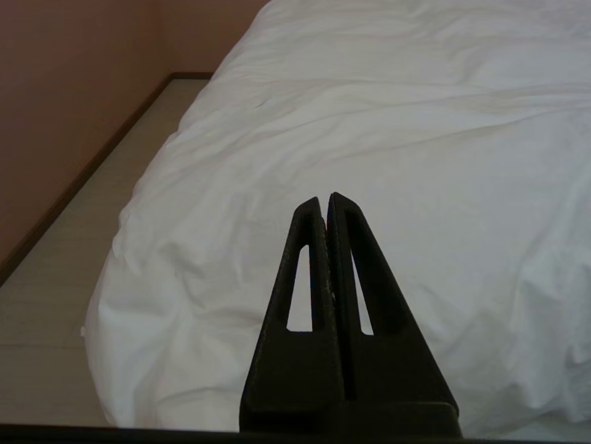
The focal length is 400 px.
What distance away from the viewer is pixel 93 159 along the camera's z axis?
1.51 metres

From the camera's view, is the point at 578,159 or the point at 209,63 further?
the point at 209,63

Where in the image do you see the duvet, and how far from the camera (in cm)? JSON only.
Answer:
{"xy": [449, 185], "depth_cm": 34.0}

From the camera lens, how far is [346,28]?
2.931 feet

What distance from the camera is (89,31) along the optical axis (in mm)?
1483

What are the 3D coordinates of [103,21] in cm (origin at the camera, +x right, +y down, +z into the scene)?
(-76.2, -79.4, 157.6)

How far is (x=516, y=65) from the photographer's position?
0.69 metres

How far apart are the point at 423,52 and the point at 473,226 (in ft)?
1.78

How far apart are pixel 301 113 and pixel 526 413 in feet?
1.17

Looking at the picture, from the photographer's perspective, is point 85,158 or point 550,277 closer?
point 550,277

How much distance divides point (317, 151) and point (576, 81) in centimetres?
50.0

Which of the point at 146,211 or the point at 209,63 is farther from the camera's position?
the point at 209,63

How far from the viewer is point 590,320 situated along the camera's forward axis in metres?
0.31

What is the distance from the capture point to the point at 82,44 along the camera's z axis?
1.44m

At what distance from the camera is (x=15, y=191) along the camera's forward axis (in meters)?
1.13

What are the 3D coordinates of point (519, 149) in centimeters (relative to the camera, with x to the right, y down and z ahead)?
(20.3, -6.5, 36.4)

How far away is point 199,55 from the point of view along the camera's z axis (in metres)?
2.28

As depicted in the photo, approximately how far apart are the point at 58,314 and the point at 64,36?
94.9 cm
